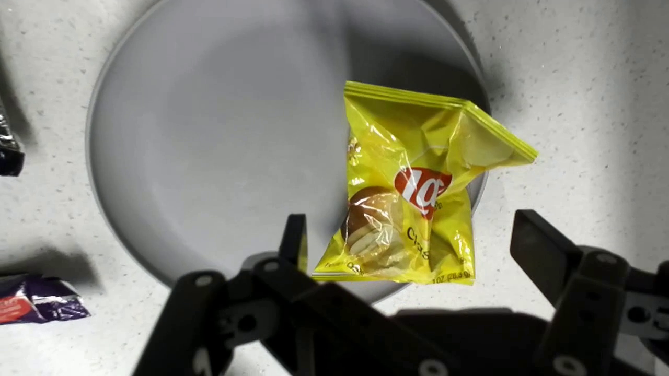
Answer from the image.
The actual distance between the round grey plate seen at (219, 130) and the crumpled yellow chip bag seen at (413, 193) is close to 13.0 cm.
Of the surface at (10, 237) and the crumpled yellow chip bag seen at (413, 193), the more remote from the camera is the surface at (10, 237).
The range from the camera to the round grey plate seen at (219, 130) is 24.8 cm.
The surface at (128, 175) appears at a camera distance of 24.8 cm.
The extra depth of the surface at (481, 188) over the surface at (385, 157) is 6.0 cm.
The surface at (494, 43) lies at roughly 25.0 cm from the camera.
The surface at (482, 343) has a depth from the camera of 8.3 cm.
